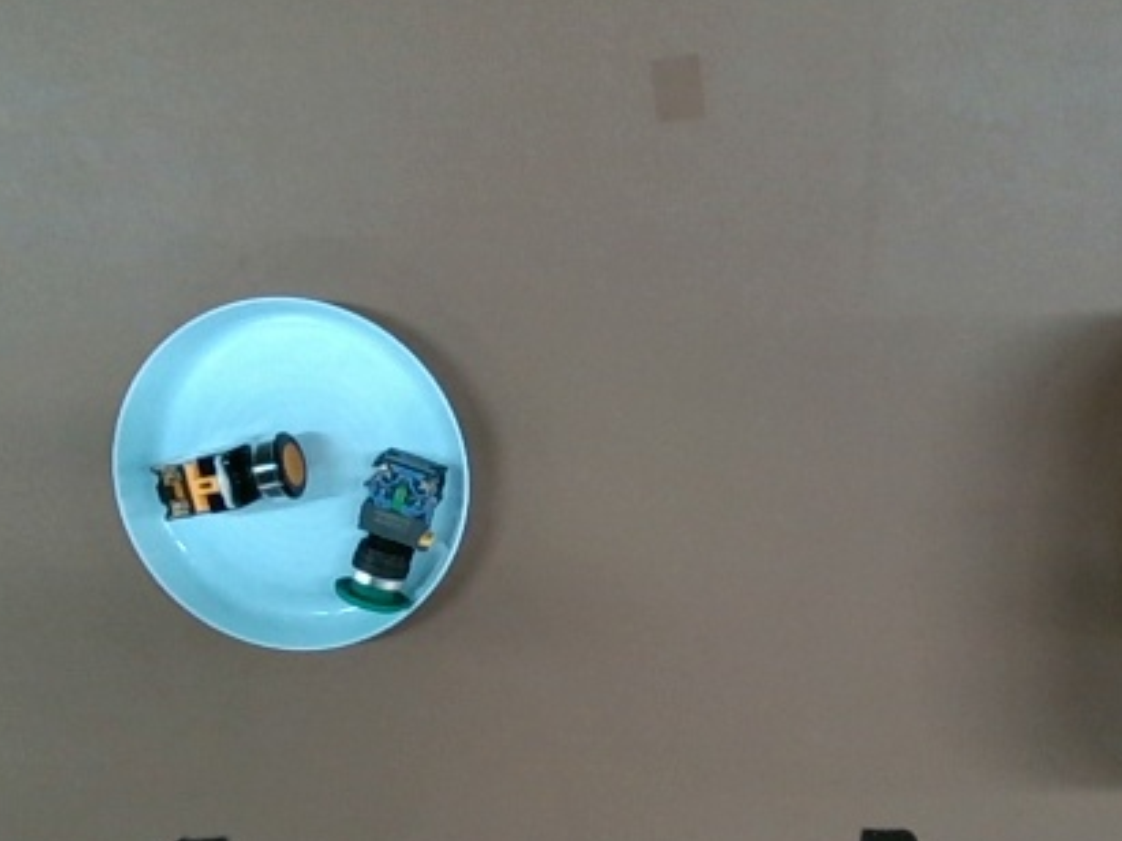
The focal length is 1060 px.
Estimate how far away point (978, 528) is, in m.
0.54
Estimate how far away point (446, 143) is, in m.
0.52
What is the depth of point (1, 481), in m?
0.56
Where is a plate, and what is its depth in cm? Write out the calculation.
Pixel: (263, 367)
Opposite edges: (113, 473), (468, 473)
Apparent size = 468 − 113 = 355 px
True size ≈ 18.4 cm
Depth = focal length × true size / apparent size = 1060 × 18.4 / 355 = 54.9 cm
